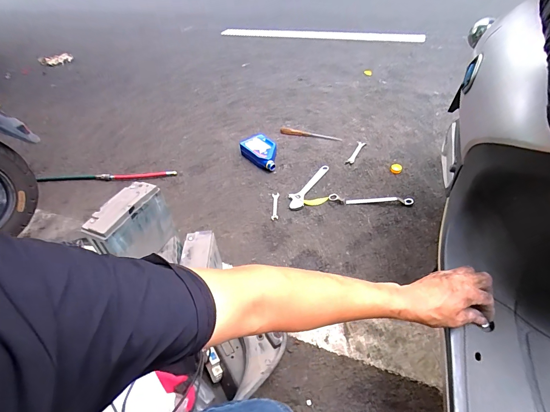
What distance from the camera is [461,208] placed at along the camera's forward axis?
0.554 metres

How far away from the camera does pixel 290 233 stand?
3.431 feet

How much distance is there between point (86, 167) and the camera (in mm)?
1404

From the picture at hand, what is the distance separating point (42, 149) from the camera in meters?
1.452

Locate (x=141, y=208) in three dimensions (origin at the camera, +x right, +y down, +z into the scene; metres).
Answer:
(-0.309, 0.006, 0.704)

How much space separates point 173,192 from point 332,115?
92.1 cm

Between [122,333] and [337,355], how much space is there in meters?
0.668

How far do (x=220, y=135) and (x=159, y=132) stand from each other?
1.023 ft

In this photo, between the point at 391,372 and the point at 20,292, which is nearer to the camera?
the point at 20,292

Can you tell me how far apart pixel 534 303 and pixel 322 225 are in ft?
2.150

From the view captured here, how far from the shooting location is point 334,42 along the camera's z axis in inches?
97.51

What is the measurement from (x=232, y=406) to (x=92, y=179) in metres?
1.205

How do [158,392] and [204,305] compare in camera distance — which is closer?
[204,305]

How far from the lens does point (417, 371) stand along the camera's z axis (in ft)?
2.349

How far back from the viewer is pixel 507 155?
0.442m

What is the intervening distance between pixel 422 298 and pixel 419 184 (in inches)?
33.48

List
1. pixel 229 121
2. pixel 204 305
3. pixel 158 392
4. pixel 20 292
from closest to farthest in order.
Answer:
pixel 20 292
pixel 204 305
pixel 158 392
pixel 229 121

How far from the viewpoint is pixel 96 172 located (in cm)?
134.2

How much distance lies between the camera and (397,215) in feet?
3.518

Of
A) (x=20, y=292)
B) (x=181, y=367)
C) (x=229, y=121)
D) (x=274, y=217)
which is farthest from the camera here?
(x=229, y=121)

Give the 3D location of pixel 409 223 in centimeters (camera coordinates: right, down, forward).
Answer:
(46.3, 6.1, 104.5)

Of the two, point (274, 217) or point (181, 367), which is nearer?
point (181, 367)

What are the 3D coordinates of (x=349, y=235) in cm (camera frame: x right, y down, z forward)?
(25.4, 10.0, 102.7)
